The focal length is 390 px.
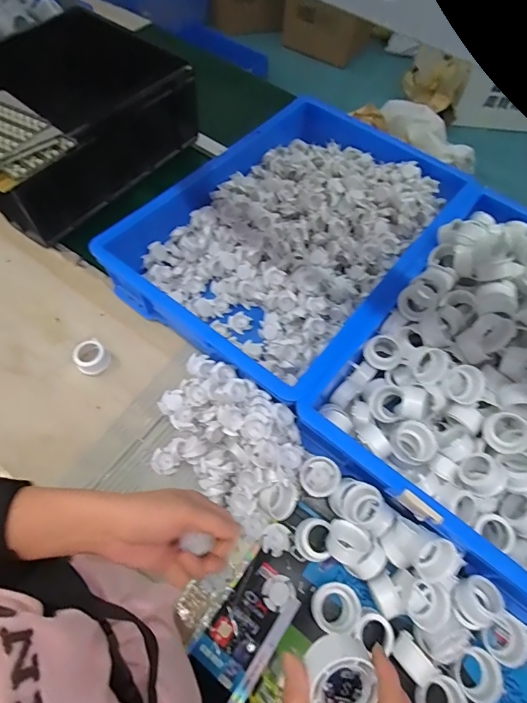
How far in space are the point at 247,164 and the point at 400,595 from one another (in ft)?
2.519

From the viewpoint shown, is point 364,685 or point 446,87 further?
point 446,87

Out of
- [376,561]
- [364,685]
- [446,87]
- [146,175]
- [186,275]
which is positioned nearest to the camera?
[364,685]

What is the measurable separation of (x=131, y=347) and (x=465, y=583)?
1.970 feet

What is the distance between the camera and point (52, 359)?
665 millimetres

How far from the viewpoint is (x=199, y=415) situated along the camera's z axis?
57.8 cm

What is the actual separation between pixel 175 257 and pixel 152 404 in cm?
27.9

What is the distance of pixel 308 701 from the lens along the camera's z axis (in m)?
0.280

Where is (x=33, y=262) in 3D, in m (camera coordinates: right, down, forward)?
(-0.440, -0.170, 0.755)

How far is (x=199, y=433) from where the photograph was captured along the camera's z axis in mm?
588

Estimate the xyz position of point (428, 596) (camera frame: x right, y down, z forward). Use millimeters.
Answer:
(204, 304, 488)

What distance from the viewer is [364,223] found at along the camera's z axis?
742 mm

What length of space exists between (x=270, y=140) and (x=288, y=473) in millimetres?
654

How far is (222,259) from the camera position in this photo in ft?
2.352

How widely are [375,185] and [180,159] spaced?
0.470 m

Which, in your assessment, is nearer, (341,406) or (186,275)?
(341,406)

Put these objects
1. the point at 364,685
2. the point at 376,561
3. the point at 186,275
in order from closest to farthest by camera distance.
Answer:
1. the point at 364,685
2. the point at 376,561
3. the point at 186,275

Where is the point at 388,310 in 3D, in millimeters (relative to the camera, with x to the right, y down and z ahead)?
(192, -64, 606)

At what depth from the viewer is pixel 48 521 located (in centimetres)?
30.1

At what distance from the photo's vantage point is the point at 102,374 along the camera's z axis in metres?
0.651

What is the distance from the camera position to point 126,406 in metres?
0.626

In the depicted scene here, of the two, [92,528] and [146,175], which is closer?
[92,528]

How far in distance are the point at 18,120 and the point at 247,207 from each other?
1.268 feet
